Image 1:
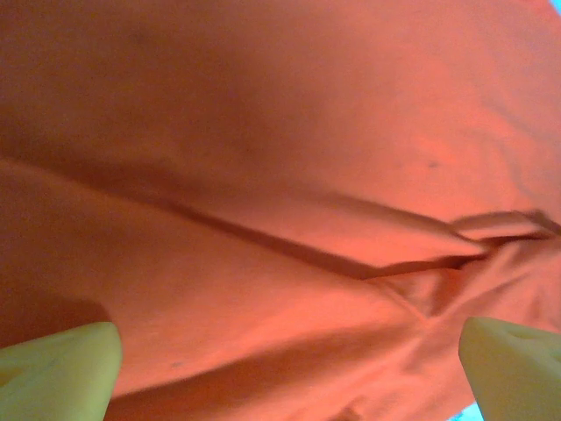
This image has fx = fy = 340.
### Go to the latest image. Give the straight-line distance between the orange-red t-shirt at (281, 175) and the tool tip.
6.4 cm.

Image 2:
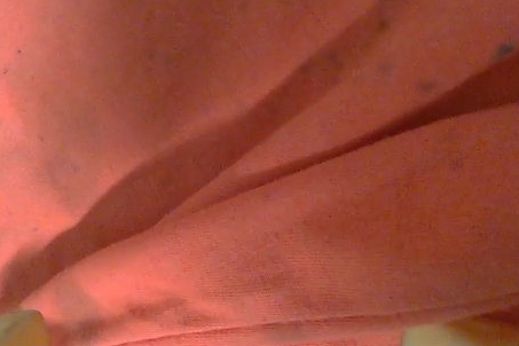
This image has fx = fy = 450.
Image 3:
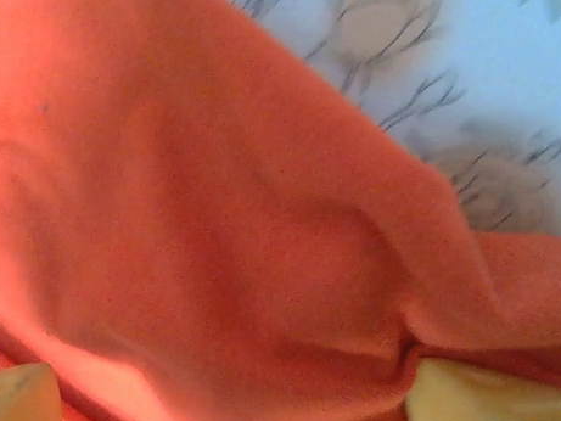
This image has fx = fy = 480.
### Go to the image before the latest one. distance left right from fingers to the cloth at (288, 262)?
1.2 cm right to line up with the cloth at (288, 262).

